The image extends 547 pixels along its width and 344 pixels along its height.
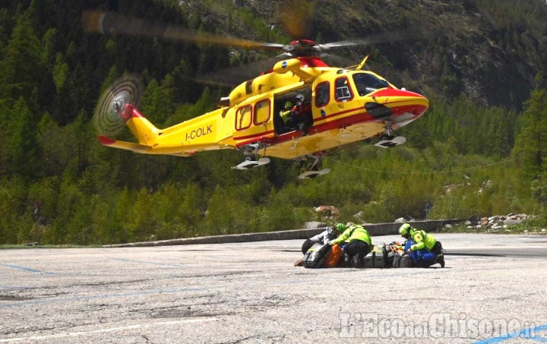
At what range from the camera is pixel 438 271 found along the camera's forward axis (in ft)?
37.6

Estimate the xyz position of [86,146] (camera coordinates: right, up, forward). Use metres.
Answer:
(-18.79, 2.53, 67.69)

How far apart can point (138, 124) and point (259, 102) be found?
728cm

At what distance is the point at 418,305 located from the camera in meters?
7.43

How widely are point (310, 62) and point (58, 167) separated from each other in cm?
5171

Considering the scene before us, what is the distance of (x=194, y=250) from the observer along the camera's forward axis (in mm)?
19922

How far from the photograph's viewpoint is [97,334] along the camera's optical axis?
5.74 metres

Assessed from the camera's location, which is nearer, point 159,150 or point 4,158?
point 159,150

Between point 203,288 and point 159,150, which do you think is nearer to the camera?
point 203,288

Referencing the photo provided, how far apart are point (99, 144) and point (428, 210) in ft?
111

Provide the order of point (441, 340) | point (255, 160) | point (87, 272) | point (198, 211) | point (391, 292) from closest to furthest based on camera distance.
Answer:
point (441, 340)
point (391, 292)
point (87, 272)
point (255, 160)
point (198, 211)

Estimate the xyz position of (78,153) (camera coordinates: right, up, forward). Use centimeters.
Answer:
(-1951, 190, 6725)

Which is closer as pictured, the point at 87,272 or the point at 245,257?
the point at 87,272

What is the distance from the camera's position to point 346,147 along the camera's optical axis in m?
21.7

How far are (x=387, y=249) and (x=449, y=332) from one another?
21.9 feet

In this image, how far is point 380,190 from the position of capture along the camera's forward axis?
6269 cm

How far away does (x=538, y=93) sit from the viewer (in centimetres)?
6569

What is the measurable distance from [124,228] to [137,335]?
36.4m

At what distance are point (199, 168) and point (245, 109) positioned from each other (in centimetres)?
4742

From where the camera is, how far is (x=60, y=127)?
76.2 metres

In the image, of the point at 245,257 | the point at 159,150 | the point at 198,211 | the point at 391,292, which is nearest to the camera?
the point at 391,292

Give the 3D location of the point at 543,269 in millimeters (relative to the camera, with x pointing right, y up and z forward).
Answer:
(4825, -1751, 12000)

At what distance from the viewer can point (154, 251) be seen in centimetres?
1914
